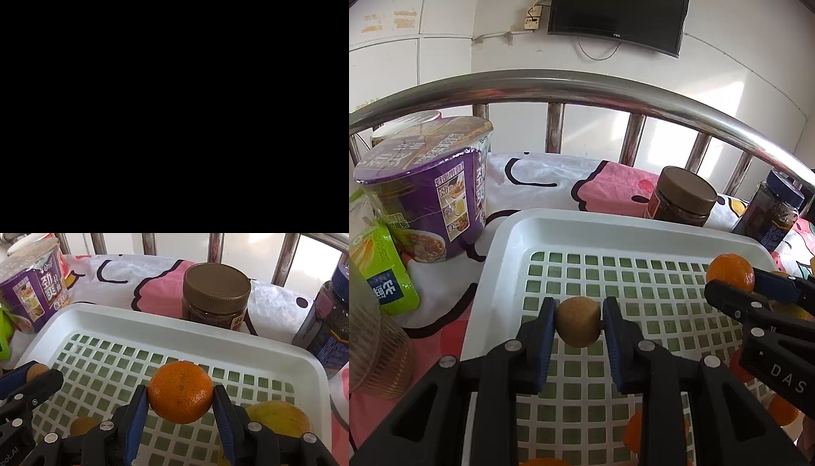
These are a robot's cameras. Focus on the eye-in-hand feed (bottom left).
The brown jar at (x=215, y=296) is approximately 6 cm in width.
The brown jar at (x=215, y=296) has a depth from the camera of 16 cm.
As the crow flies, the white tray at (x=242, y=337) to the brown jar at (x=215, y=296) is 5 cm.
